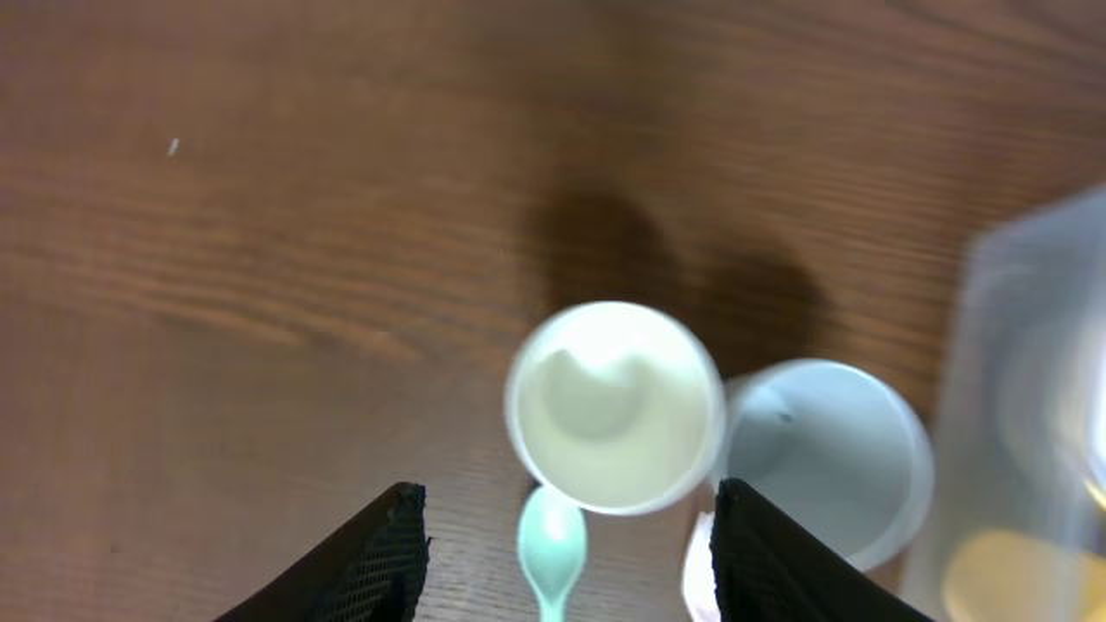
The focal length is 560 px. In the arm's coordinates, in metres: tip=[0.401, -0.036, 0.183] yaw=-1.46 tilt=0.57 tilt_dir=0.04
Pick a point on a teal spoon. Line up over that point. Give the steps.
Teal spoon: at (550, 520)
Going straight down, the gripper lands at: (539, 433)
Offset right in the picture: about 0.007 m
Offset up in the picture: about -0.048 m
Picture right, in the arm's axes = (cos(yaw), sin(yaw)) = (cos(-1.46), sin(-1.46)) = (0.111, -0.994)
Picture up, in the arm's axes = (-sin(yaw), cos(yaw)) = (0.994, 0.111)
Move = offset right * picture right + offset up * picture up = 0.007 * (0.111, -0.994) + (-0.048) * (0.994, 0.111) = (-0.047, -0.012) m
Goal = tip + move = (0.401, -0.036) + (-0.047, -0.012) = (0.354, -0.048) m
Length of the move = sqrt((-0.047)^2 + (-0.012)^2) = 0.049 m
Lined up before moving (within 0.02 m)? 0.049 >= 0.02, so no
